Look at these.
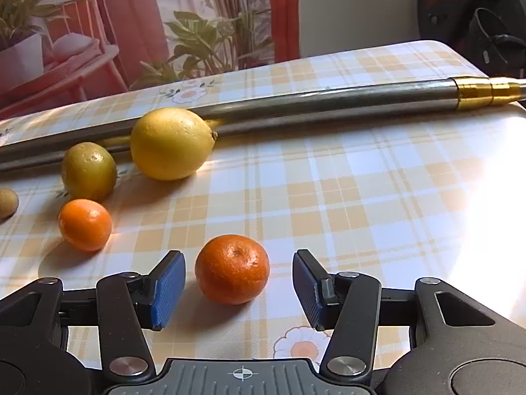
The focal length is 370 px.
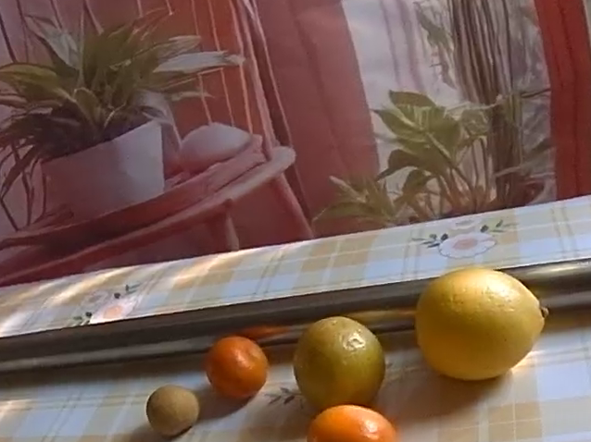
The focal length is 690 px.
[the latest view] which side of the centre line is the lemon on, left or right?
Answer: right
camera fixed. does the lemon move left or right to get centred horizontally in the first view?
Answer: right
